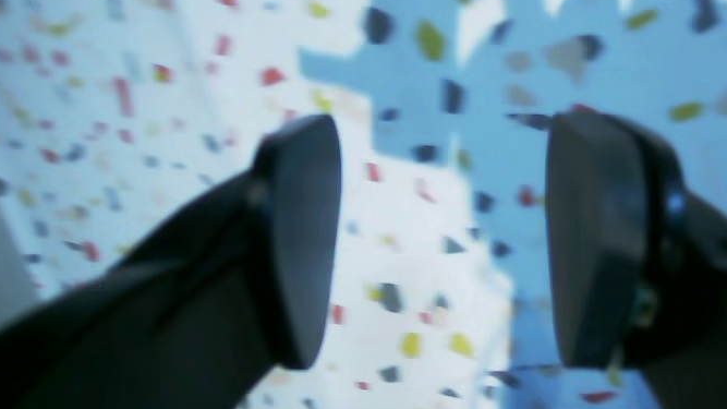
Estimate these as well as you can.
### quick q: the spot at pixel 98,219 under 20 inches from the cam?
Yes

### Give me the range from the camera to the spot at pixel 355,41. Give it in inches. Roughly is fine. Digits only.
9

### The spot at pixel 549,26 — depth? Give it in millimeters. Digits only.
179

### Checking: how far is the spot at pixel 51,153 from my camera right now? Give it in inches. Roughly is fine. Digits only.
15

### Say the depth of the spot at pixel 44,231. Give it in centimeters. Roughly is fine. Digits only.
42

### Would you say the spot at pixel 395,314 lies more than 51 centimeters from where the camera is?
No

